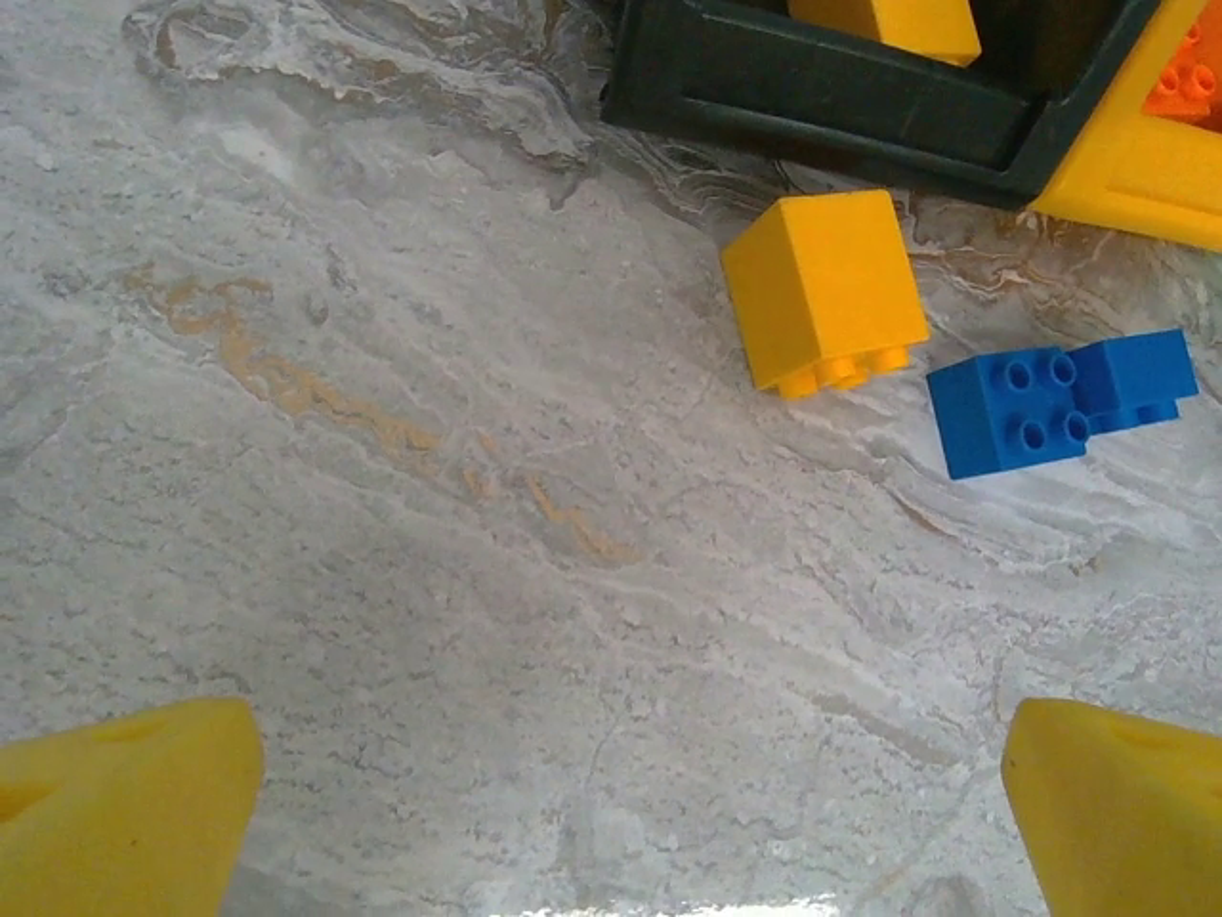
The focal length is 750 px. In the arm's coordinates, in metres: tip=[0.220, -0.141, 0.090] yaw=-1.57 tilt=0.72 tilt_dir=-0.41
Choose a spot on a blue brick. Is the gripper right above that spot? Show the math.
Blue brick: pixel (1007, 415)
Where the gripper would land: (511, 687)
Error right in the image ≈ 0.126 m
Error up in the image ≈ 0.068 m
Image right, in the arm's axes = (cos(yaw), sin(yaw)) = (cos(-1.57), sin(-1.57)) = (0.001, -1.000)
Image up, in the arm's axes = (-sin(yaw), cos(yaw)) = (1.000, 0.001)
Move = error right × image right + error up × image up = 0.126 × (0.001, -1.000) + 0.068 × (1.000, 0.001) = (0.068, -0.126) m
New position = tip + move = (0.220, -0.141) + (0.068, -0.126) = (0.288, -0.267) m
Length of the move = √(0.068² + (-0.126)²) = 0.143 m
Lined up (within 0.02 m)? 0.143 ≥ 0.02, so no
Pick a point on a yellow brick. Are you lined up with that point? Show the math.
Yellow brick: pixel (821, 285)
Where the gripper would land: (511, 687)
Error right in the image ≈ 0.061 m
Error up in the image ≈ 0.089 m
Image right, in the arm's axes = (cos(yaw), sin(yaw)) = (cos(-1.57), sin(-1.57)) = (0.001, -1.000)
Image up, in the arm's axes = (-sin(yaw), cos(yaw)) = (1.000, 0.001)
Move = error right × image right + error up × image up = 0.061 × (0.001, -1.000) + 0.089 × (1.000, 0.001) = (0.089, -0.061) m
New position = tip + move = (0.220, -0.141) + (0.089, -0.061) = (0.309, -0.202) m
Length of the move = √(0.089² + (-0.061)²) = 0.108 m
Lined up (within 0.02 m)? 0.108 ≥ 0.02, so no
